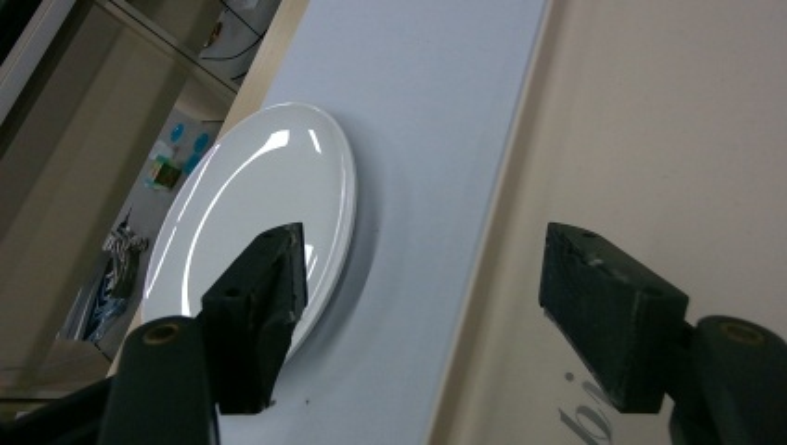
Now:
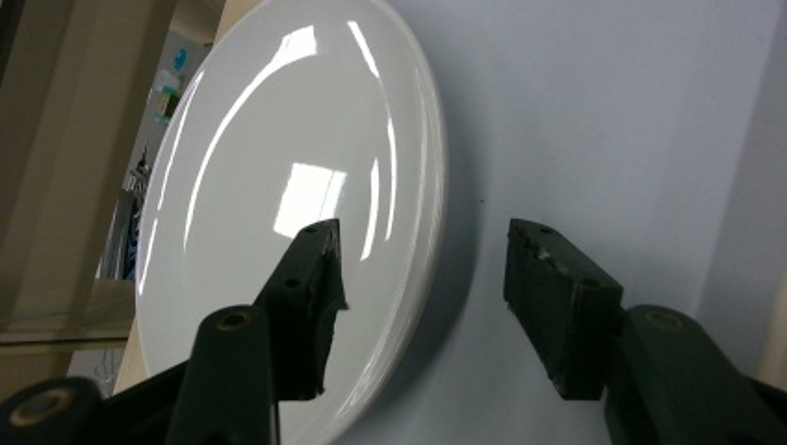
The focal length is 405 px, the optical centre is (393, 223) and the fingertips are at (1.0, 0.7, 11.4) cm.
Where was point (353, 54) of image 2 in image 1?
[309, 148]
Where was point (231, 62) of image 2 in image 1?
[233, 148]
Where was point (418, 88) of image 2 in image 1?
[342, 164]
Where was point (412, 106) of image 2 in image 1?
[338, 175]
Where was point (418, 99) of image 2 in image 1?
[341, 170]
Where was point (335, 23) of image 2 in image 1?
[302, 129]
